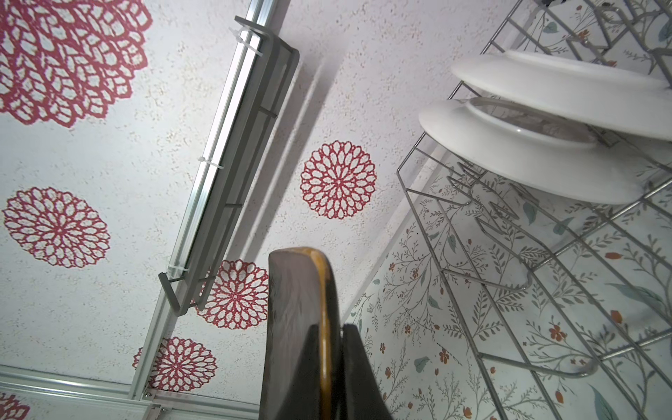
> Find the depth of the spot at pixel x=328, y=102. Answer in cm.
45.6
> At what distance from the camera does the spot at pixel x=309, y=226 appear? Answer in cm.
55.2
> What is the distance between the camera and the spot at pixel x=134, y=222? Answer in cm.
48.2
> Looking at this photo, what's the depth of the spot at pixel x=299, y=127? Answer in cm.
46.6
> Tell me the distance from the viewpoint to the spot at pixel x=572, y=238. Answer in cm.
25.0
> The spot at pixel x=487, y=285 — depth? Answer in cm.
31.4
